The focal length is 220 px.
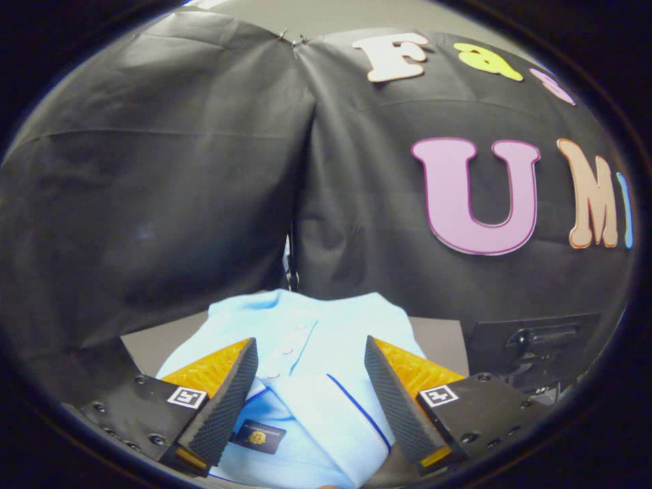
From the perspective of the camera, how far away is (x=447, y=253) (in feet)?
1.508

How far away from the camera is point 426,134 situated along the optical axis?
0.423 meters

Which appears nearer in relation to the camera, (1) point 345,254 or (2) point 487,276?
(2) point 487,276

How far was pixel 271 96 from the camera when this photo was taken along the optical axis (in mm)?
416

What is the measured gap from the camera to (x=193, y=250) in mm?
337

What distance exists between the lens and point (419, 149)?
443 millimetres

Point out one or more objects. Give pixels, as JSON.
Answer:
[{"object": "grey table", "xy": [161, 343]}, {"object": "light blue polo shirt", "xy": [311, 339]}, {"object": "dark neck label", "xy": [258, 437]}]

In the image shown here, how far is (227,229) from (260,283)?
6.88 inches

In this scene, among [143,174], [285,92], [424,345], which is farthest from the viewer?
[285,92]

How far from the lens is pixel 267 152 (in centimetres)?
43.7

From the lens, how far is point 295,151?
501 millimetres

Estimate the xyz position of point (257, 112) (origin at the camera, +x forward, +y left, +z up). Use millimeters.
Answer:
(394, 148, 340)

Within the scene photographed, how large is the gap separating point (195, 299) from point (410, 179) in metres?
0.541

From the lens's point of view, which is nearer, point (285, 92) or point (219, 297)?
point (219, 297)

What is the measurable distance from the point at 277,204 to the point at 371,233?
24.2 centimetres

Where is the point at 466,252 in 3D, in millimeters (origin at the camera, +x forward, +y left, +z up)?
(435, -320, -18)

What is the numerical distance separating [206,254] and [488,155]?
629 mm

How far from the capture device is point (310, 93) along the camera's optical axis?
0.504 metres
